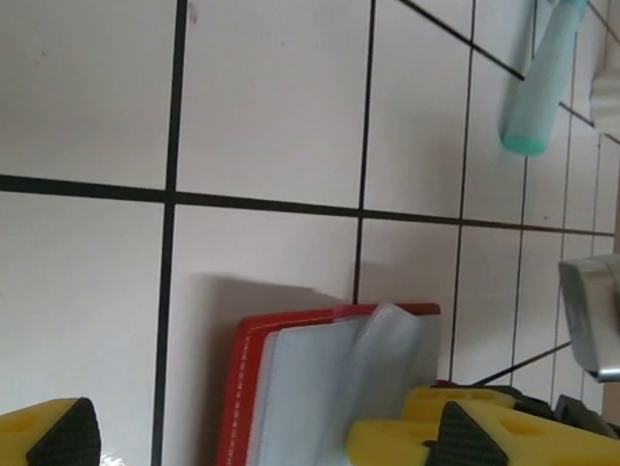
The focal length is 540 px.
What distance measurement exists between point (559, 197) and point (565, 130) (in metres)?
0.055

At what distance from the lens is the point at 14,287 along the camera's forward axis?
0.400 ft

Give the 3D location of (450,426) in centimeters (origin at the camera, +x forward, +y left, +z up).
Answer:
(9.1, -2.3, -3.2)

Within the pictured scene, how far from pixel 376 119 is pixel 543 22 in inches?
9.26

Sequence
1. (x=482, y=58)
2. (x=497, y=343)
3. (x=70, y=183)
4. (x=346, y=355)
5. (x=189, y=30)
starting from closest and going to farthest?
(x=70, y=183)
(x=189, y=30)
(x=346, y=355)
(x=482, y=58)
(x=497, y=343)

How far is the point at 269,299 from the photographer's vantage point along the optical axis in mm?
192

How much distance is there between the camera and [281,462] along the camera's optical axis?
7.26 inches

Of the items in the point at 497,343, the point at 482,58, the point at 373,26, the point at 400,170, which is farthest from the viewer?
the point at 497,343

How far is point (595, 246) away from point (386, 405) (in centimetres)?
41.3

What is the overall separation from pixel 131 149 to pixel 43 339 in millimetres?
55

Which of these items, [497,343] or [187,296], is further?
[497,343]

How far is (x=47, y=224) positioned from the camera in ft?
0.418

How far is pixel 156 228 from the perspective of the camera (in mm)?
153

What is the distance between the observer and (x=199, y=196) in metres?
0.164

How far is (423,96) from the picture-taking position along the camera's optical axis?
0.270 meters

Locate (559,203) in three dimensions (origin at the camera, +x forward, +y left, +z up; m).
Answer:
(0.454, -0.203, 0.024)

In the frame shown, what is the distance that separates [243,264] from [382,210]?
0.088 m

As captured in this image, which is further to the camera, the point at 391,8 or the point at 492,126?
the point at 492,126

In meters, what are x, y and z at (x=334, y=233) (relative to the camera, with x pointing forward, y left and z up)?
(0.219, -0.009, 0.000)

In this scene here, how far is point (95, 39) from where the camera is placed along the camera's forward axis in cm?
13.4

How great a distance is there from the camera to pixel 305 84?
0.656 feet
